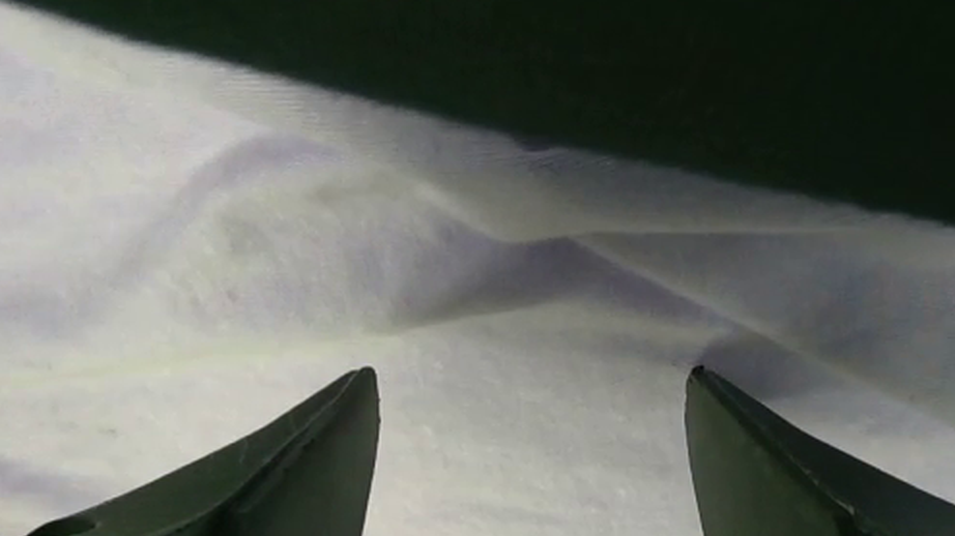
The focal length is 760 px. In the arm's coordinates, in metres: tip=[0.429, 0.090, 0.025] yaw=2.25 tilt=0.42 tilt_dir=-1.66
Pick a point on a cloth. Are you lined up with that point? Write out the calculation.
Cloth: pixel (159, 242)
Spot straight below the gripper: (551, 341)
Gap right in the image ≈ -0.097 m
Gap up in the image ≈ 0.009 m
Image right, in the arm's axes = (cos(yaw), sin(yaw)) = (cos(2.25), sin(2.25)) = (-0.628, 0.778)
Image up, in the arm's axes = (-sin(yaw), cos(yaw)) = (-0.778, -0.628)
Move = gap right · image right + gap up · image up = -0.097 · (-0.628, 0.778) + 0.009 · (-0.778, -0.628) = (0.054, -0.081) m
New position = tip + move = (0.429, 0.090) + (0.054, -0.081) = (0.483, 0.009) m
Length of the move = √(0.054² + (-0.081)²) = 0.097 m
Lined up (within 0.02 m)? 0.097 ≥ 0.02, so no
